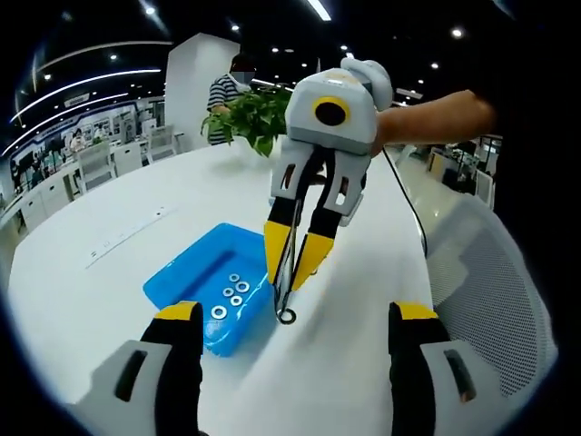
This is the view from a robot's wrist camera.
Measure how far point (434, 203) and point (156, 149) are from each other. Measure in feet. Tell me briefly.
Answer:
Going straight from point (434, 203) to point (156, 149) covers 15 feet.
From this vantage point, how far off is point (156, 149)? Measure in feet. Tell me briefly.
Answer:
Looking through the camera, point (156, 149) is about 7 feet away.
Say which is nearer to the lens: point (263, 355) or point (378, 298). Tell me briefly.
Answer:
Of point (263, 355) and point (378, 298), the camera is closer to point (263, 355).
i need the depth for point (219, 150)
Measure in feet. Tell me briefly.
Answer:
Relative to the camera, point (219, 150) sits at a depth of 3 feet.
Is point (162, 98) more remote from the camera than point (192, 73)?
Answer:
Yep.
